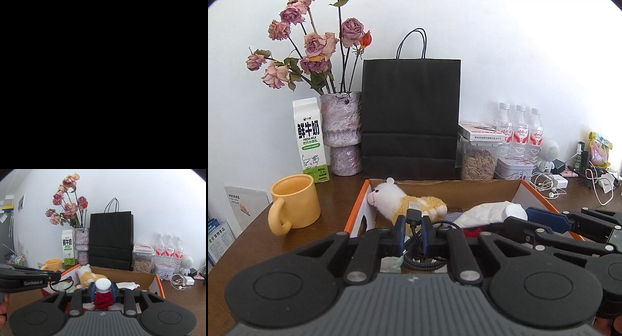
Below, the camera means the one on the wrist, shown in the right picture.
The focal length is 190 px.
Between the spot at [420, 181] and the white-and-yellow plush sheep near [405, 203], which is further from where the shot was taken?
spot at [420, 181]
What's the distance to the yellow ceramic mug near [294, 203] from the camera position, in metres? Leave out the unit.
0.295
Checking: how far is the spot at [398, 11] from my camera right now, in metres? Leave out the unit.
0.444
Please tell me the depth of the spot at [576, 203] as seen from the camera. Use metres. Leave out the unit.
0.399
Distance from the white-and-yellow plush sheep near [405, 203] to the red-and-orange cardboard box near [358, 207], in metres? Leave out the unit.
0.071
Q: distance between the yellow ceramic mug near [294, 203] and the spot at [555, 192], in metres? Leave out the unit.
0.651
Estimate the true distance between the spot at [259, 241] and the spot at [398, 11]. Use metres. Leave out the unit.
0.701
Calculate the distance from the spot at [434, 96] to the spot at [420, 181]. Use metres. Leave out the unit.
0.227
